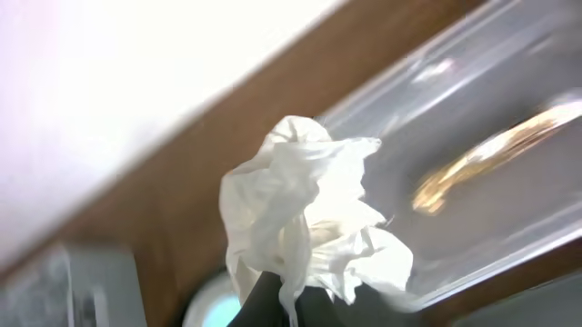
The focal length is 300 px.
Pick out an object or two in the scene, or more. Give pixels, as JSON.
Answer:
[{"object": "crumpled white tissue", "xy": [305, 213]}]

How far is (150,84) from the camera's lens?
1.437 ft

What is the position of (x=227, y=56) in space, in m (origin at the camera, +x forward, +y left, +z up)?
(0.461, 0.095, 0.166)

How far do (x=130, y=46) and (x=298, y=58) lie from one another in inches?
9.57

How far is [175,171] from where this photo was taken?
0.519 m

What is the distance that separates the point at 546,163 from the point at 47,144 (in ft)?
2.110

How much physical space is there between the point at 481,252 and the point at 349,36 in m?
0.339

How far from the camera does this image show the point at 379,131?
0.370m

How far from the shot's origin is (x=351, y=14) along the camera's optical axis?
1.513 ft

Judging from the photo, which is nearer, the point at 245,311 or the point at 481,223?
the point at 245,311

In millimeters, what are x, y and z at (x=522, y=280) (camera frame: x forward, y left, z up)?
(279, -223, -112)

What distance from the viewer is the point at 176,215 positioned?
1.598 ft

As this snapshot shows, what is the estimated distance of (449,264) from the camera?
30.4 centimetres

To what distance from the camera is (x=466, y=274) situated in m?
0.297

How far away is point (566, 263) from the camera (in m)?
0.270

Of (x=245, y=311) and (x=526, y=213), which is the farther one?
(x=526, y=213)

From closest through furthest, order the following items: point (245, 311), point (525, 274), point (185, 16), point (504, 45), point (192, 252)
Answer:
point (245, 311) → point (525, 274) → point (504, 45) → point (185, 16) → point (192, 252)
